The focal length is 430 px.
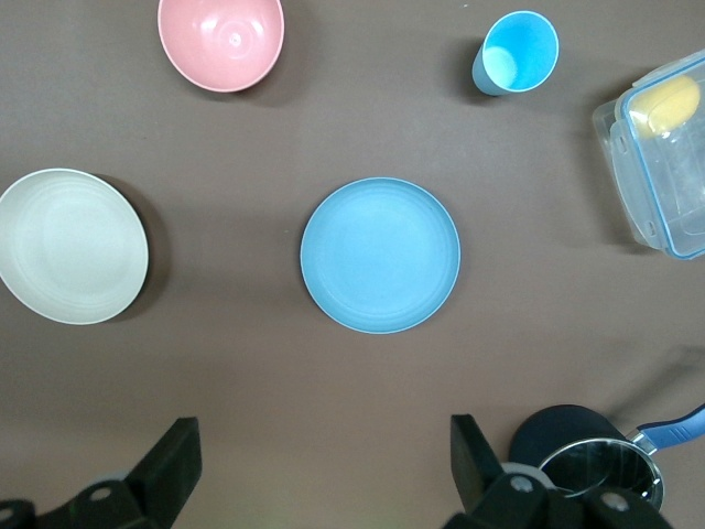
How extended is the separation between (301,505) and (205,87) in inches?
23.06

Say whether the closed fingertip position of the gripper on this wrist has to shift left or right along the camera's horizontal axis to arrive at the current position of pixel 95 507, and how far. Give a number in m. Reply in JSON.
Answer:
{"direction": "left", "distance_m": 0.049}

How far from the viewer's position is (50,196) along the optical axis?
526 mm

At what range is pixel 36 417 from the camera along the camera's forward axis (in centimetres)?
60.6

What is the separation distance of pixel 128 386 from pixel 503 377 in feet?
1.727

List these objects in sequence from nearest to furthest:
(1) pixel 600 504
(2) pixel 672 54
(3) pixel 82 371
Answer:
(1) pixel 600 504, (2) pixel 672 54, (3) pixel 82 371

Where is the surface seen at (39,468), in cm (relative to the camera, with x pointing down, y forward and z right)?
(29.9, 62.2, -46.6)

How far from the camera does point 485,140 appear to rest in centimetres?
52.6

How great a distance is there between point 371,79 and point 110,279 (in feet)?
1.364

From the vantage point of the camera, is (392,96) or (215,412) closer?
(392,96)

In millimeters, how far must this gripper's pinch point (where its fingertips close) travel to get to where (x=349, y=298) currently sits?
400

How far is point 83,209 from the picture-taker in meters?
0.532

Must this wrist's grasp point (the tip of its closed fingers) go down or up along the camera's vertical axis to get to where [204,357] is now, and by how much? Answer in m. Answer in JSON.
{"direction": "down", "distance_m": 0.066}

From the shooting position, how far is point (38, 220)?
1.747 ft

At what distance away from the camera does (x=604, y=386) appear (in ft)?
1.936

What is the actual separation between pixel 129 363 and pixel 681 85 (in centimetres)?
76.4

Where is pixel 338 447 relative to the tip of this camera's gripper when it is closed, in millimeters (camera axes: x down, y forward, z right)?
(202, 448, -13)

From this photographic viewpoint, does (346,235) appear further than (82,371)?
No

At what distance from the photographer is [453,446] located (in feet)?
0.475

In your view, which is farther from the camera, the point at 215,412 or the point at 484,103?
the point at 215,412

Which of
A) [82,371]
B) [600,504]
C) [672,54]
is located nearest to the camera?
[600,504]

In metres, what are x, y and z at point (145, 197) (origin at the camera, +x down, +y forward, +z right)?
(-0.088, 0.544, -0.269)

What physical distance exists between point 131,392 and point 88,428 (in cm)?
8.9

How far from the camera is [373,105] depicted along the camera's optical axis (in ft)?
1.702

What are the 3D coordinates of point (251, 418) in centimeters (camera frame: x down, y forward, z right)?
(21.6, 60.4, -14.7)

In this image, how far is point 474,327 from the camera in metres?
0.575

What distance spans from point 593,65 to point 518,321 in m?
0.329
